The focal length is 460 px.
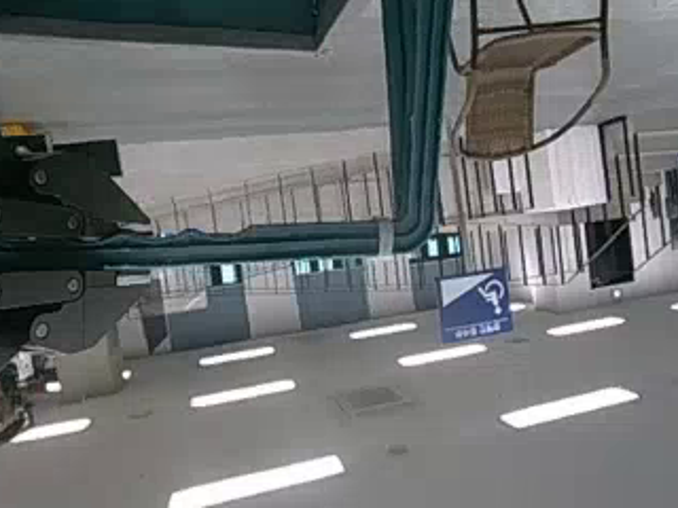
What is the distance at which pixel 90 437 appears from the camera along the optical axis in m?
4.746

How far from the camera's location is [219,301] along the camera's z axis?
8209mm

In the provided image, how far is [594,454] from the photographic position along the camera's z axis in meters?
3.100

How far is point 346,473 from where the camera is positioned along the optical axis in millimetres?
3343

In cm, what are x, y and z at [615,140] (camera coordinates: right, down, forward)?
(316.0, -130.1, 526.6)

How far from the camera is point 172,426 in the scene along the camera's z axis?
4.715m

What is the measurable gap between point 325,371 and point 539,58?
4.713 metres

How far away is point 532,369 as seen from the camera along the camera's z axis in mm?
4866

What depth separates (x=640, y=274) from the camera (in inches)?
290.06

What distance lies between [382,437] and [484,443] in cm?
82.2

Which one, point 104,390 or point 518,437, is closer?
point 518,437

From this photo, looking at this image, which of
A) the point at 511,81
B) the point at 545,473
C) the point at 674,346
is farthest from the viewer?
the point at 674,346

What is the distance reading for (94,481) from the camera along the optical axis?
148.86 inches

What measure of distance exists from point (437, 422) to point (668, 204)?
17.421ft

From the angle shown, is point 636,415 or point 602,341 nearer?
point 636,415

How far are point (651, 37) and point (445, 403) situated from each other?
325.3 cm

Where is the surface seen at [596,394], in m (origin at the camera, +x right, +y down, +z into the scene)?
(2.243, 1.233, 3.988)
